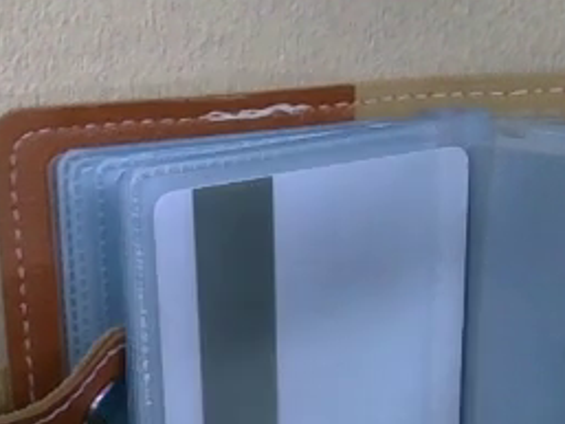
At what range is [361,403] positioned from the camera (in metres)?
0.151

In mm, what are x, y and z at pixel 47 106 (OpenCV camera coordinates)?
(-36, -16, 142)

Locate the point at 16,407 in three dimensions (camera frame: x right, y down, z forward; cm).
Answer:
(-4.3, 3.1, 14.6)

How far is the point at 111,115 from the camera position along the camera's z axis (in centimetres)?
14.5

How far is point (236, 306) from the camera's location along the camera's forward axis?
13.6 cm

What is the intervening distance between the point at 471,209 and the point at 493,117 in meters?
0.016

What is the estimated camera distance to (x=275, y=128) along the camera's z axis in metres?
0.155

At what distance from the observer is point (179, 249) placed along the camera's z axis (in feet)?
0.426

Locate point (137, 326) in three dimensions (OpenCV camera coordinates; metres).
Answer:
(-0.020, 0.016, 0.130)

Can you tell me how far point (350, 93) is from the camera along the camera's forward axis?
0.159 meters

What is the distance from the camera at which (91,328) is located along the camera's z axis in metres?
0.145

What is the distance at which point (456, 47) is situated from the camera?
165mm

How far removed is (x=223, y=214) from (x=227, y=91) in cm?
2.7

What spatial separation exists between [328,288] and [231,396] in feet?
0.070

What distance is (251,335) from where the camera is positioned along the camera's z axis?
5.43 inches
